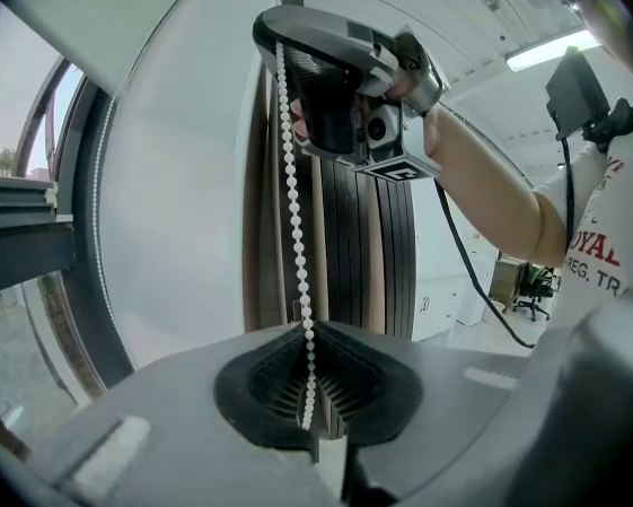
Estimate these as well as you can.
Need depth of point (220, 313) from the camera. Measure in centimeters.
Point (220, 313) appears at a camera distance of 26.0 cm.
Relative to the camera, is point (165, 246) farther off than point (283, 333)? Answer yes or no.
Yes.
Which is farther out, point (193, 178) or point (336, 131)?
Seen from the camera, of point (193, 178) and point (336, 131) the further one is point (193, 178).
please estimate depth for point (296, 298)
Measure in centimeters.
The distance between the lens and point (296, 298) is 31.1 cm.
Please determine how far apart point (193, 178) and point (336, 131) are. Measure in centimeters.
A straight line from point (193, 178) to point (336, 131) would be 20.6 cm long.
Find the distance between point (203, 279) and the camera. Measure in centimeters.
Along the camera's viewing axis, point (203, 279) is 23.8 cm out.
